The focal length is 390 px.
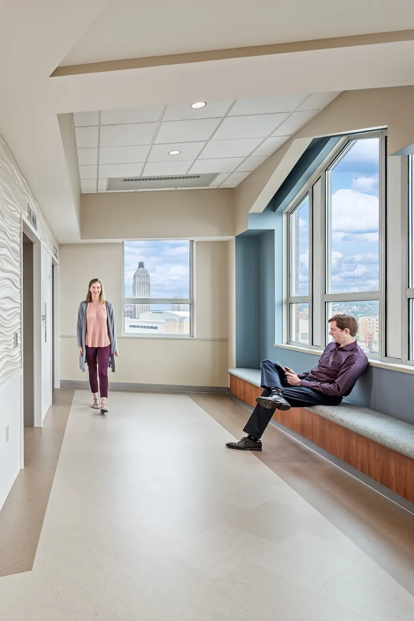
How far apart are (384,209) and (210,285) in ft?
10.3

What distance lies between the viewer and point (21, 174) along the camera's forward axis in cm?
319

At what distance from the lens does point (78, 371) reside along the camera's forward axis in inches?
251

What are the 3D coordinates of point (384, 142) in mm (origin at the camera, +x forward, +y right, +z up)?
(3410, 1545, 1458)

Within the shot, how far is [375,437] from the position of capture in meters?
2.58

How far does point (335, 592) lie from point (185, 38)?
8.29ft

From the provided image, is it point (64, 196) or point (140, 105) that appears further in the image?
point (64, 196)

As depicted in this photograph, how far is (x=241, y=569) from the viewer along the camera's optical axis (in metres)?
1.82

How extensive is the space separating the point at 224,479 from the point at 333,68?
2.65 metres

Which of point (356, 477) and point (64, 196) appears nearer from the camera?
point (356, 477)

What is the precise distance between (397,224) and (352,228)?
26.2 inches

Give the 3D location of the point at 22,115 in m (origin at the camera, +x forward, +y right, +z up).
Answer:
(2.23, -1.05, 1.11)

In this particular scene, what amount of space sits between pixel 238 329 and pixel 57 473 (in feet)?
10.9

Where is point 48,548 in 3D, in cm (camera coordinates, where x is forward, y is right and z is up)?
(200, -80, -121)

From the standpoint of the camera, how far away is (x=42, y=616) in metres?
1.54

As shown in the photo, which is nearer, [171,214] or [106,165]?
[106,165]

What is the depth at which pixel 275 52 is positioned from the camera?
1.85m

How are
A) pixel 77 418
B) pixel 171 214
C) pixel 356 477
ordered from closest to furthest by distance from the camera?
1. pixel 356 477
2. pixel 77 418
3. pixel 171 214

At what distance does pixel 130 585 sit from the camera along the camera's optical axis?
1703 millimetres

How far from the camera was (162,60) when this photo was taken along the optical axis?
1891 mm

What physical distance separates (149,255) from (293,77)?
446 cm

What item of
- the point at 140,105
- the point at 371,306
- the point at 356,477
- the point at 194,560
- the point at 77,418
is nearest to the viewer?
the point at 194,560

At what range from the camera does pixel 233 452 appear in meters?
3.41
